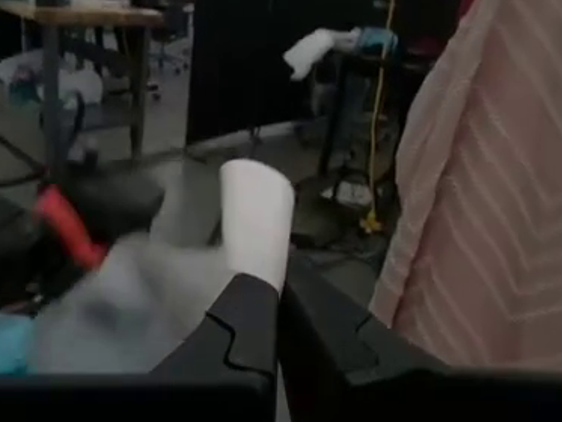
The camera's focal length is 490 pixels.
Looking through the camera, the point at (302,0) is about 330 cm away.
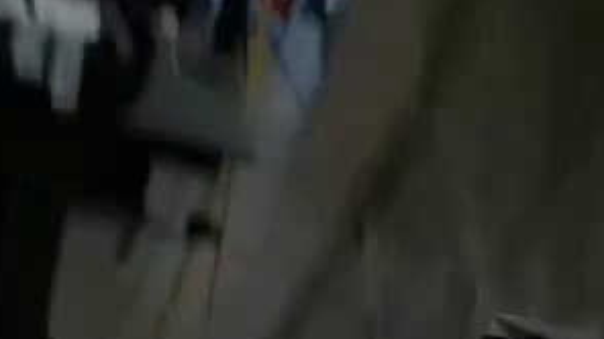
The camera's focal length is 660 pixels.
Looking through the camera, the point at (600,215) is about 11 cm away.
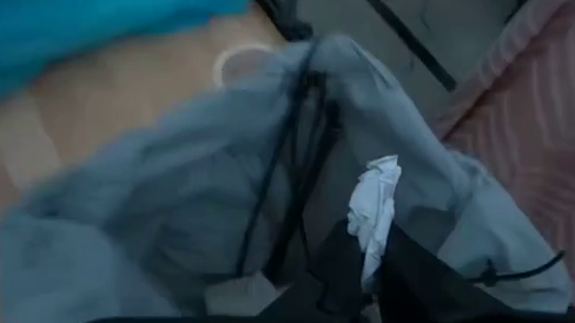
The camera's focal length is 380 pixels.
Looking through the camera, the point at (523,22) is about 80 cm away.
